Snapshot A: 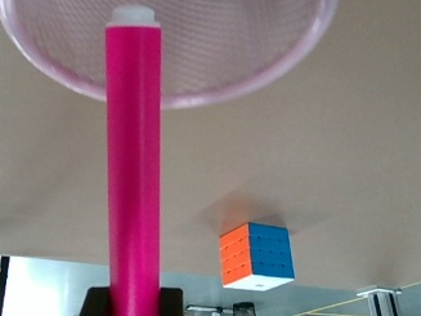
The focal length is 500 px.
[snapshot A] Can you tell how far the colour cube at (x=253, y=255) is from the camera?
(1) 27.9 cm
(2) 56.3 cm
2
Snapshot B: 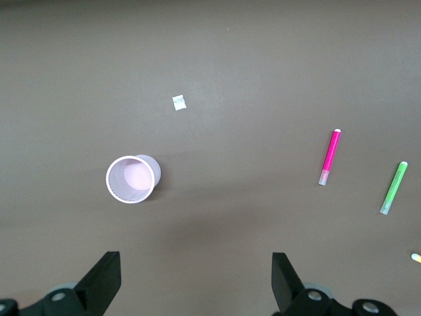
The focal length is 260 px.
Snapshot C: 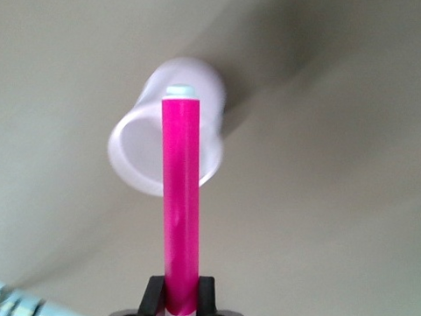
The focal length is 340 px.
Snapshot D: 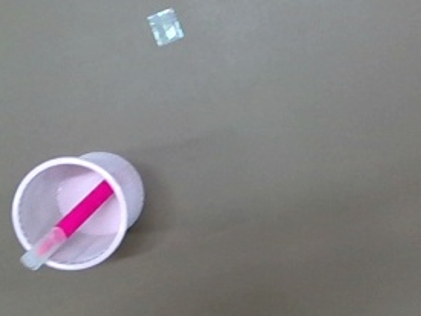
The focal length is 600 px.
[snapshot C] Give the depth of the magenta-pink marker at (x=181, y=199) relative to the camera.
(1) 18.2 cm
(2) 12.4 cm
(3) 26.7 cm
2
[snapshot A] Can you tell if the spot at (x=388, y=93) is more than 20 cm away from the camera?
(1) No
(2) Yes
2
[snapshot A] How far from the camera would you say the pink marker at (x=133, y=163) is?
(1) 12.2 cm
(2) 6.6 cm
1
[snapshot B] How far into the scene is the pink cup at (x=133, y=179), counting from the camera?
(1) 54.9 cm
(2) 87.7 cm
1
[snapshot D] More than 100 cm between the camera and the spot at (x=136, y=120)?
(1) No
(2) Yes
1
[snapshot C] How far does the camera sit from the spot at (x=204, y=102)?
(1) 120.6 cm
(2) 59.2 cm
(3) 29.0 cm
3
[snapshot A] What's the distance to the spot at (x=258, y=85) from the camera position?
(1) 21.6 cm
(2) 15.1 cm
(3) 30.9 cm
2
